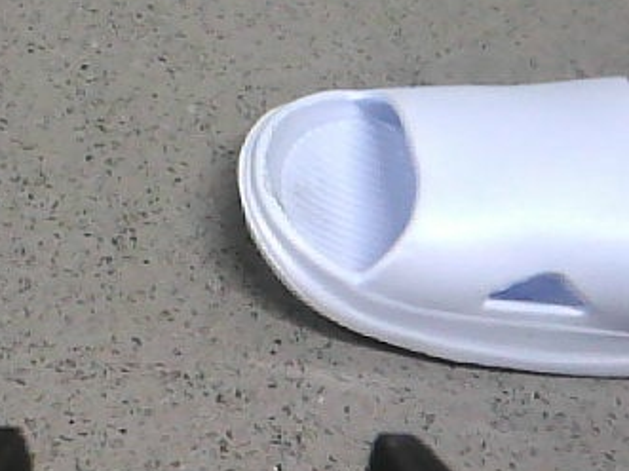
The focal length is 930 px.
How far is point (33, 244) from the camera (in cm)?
28.0
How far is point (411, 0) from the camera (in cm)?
40.4
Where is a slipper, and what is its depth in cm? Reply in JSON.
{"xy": [519, 228], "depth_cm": 26.9}
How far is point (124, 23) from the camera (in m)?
0.350
